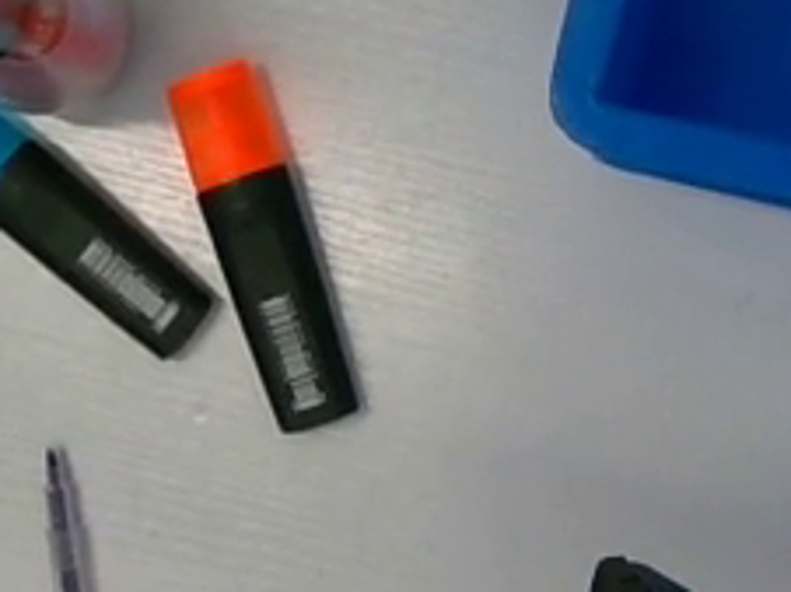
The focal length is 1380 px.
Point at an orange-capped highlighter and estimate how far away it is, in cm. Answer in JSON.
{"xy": [225, 110], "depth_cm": 38.2}
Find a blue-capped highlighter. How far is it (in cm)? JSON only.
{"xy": [47, 204], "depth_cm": 39.9}
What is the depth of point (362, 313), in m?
0.39
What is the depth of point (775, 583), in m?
0.37
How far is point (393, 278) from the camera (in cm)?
38.9
